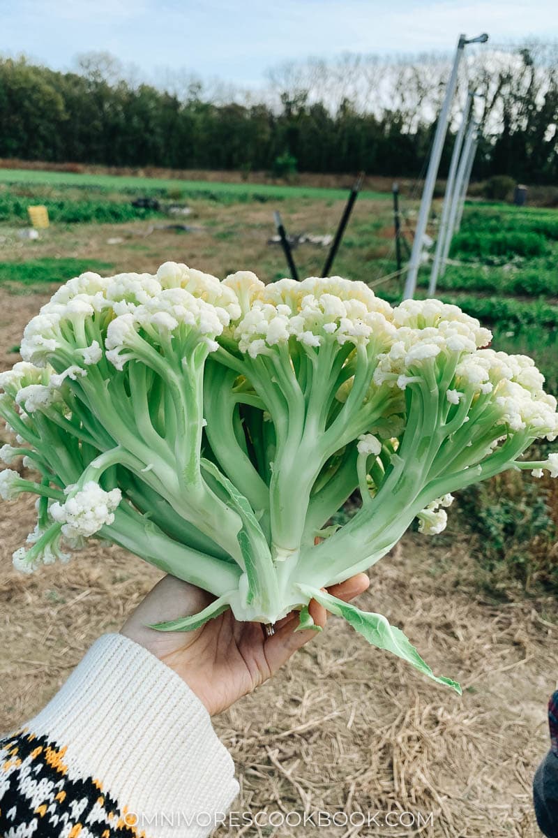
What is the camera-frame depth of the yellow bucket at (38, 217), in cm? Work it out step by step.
Edge pixels: (38, 205), (38, 230)
True span across the line of sight ≈ 22.0 cm
Apparent span = 230 - 205 = 25 px
Focal length ≈ 590 px
Depth = focal length · true span / apparent span = 590 · 22.0 / 25 = 519.2 cm
